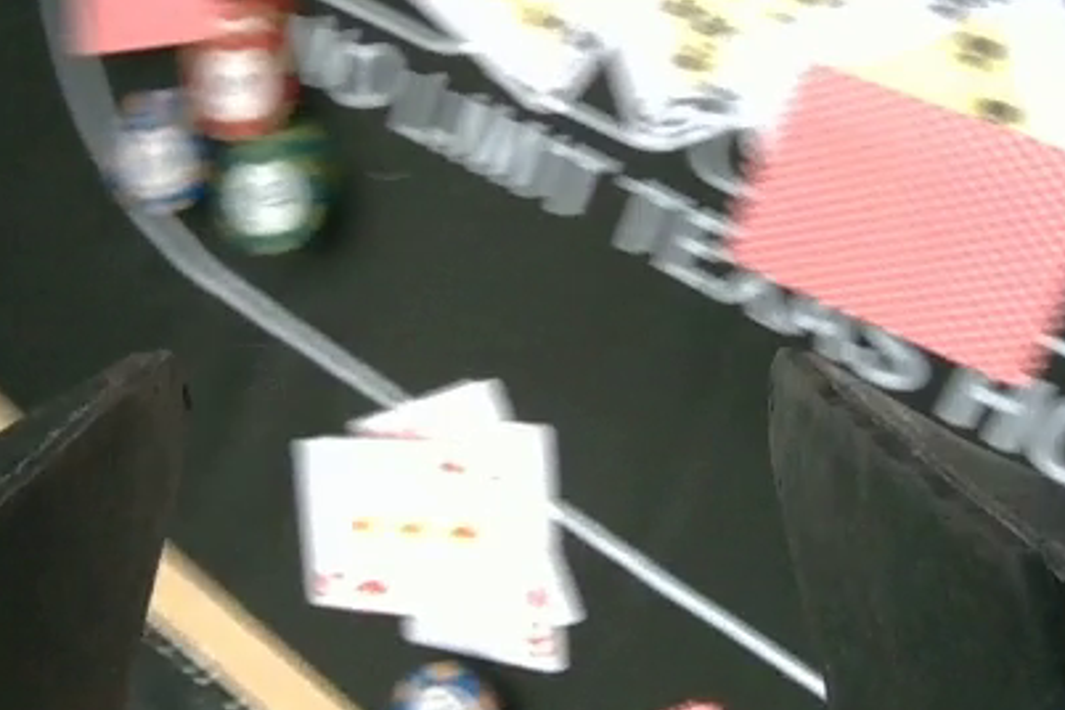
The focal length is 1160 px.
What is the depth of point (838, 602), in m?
0.122
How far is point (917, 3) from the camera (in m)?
0.306
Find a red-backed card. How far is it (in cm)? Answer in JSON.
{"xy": [923, 218], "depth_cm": 31.2}
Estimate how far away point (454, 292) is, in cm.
40.0
